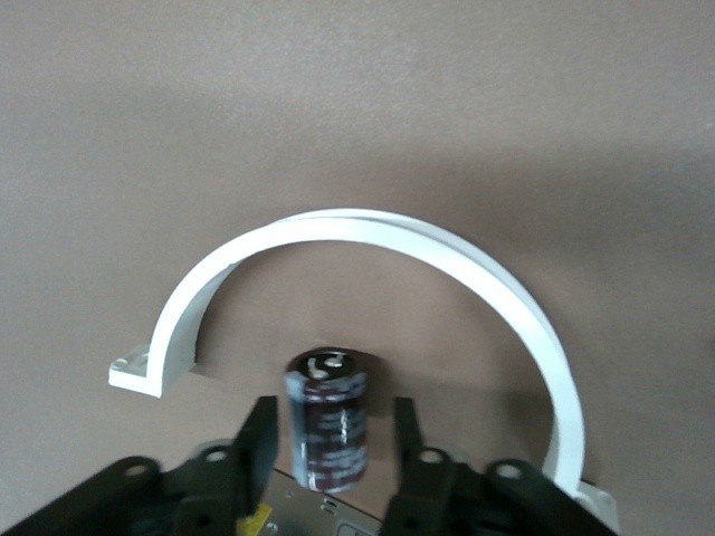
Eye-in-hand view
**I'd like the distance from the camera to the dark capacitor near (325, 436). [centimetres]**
14.9 centimetres

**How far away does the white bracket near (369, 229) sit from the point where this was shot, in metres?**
0.130 metres

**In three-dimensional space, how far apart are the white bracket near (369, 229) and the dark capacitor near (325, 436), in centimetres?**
7.3 centimetres

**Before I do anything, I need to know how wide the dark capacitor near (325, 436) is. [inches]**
1.1 inches

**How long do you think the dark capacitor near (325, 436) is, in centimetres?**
5.2 centimetres

